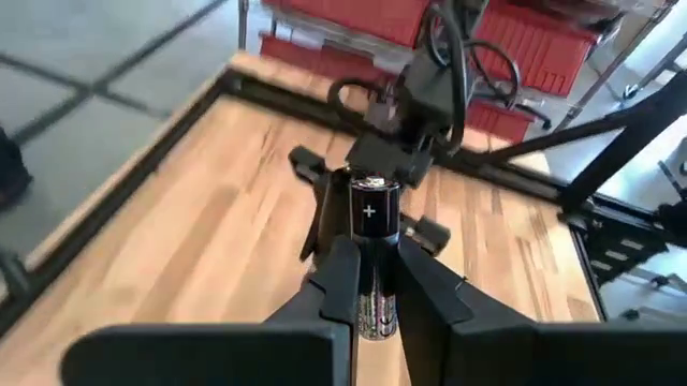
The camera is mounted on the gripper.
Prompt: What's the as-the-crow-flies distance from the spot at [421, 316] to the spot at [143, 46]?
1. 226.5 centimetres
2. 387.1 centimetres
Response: 1. 226.5 centimetres

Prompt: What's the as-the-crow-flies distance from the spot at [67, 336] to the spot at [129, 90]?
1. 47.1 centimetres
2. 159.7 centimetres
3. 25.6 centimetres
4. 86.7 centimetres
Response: 2. 159.7 centimetres

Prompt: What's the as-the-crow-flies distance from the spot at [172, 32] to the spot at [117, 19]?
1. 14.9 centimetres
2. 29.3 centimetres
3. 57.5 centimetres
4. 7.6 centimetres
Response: 2. 29.3 centimetres

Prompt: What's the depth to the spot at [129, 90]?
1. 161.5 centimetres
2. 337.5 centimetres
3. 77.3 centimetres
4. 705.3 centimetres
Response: 1. 161.5 centimetres

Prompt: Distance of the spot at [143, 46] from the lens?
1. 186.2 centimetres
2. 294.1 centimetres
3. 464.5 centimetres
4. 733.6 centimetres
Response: 1. 186.2 centimetres

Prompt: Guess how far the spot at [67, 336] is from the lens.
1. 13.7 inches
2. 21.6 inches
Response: 1. 13.7 inches

